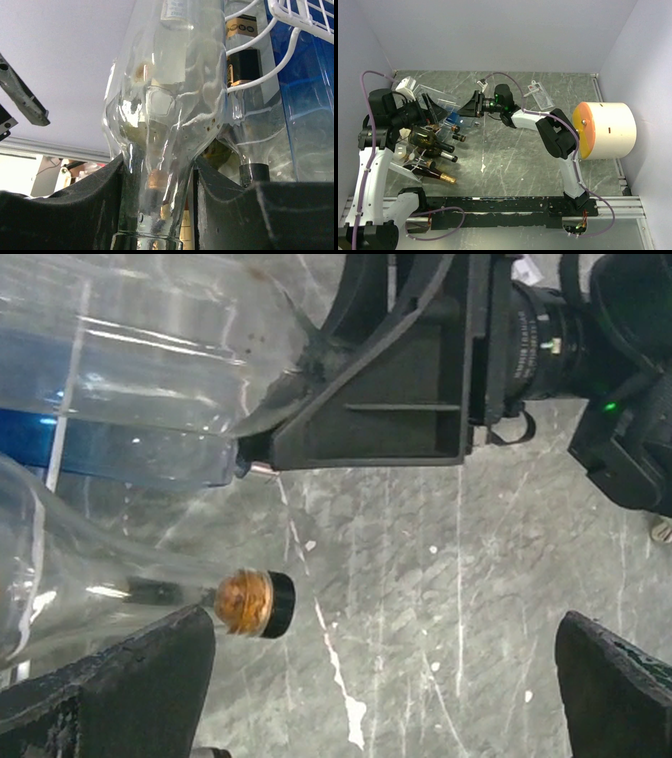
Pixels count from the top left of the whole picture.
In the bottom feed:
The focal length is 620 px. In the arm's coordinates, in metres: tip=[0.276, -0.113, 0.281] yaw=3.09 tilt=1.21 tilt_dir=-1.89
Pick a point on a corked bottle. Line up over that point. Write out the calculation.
Corked bottle: at (246, 602)
Spot straight below the gripper: (131, 658)
Error right in the picture: about 0.009 m
Error up in the picture: about 0.016 m
Picture right, in the arm's axes = (cos(yaw), sin(yaw)) = (cos(3.09), sin(3.09)) = (-0.999, 0.052)
Picture up, in the arm's axes = (-sin(yaw), cos(yaw)) = (-0.052, -0.999)
Move = error right * picture right + error up * picture up = 0.009 * (-0.999, 0.052) + 0.016 * (-0.052, -0.999) = (-0.010, -0.016) m
Goal = tip + move = (0.276, -0.113) + (-0.010, -0.016) = (0.266, -0.129) m
Length of the move = sqrt((-0.010)^2 + (-0.016)^2) = 0.019 m
Already lined up (within 0.02 m)? 0.019 < 0.02, so yes
